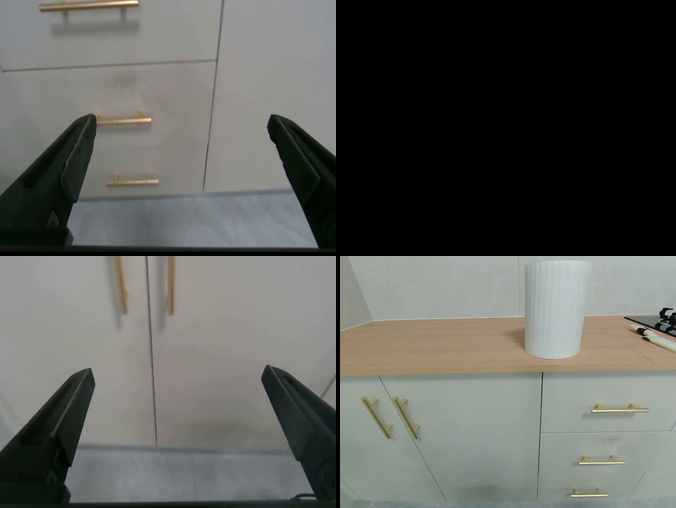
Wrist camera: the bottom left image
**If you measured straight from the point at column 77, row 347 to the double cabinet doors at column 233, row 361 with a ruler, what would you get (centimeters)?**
33 cm.

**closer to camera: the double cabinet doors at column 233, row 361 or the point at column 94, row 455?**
The double cabinet doors at column 233, row 361.

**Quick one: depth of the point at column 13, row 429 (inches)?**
27 in.

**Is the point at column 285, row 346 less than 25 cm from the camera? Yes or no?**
No.

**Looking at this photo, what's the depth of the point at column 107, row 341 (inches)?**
18 in.

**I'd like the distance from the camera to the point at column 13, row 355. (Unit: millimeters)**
492 mm.

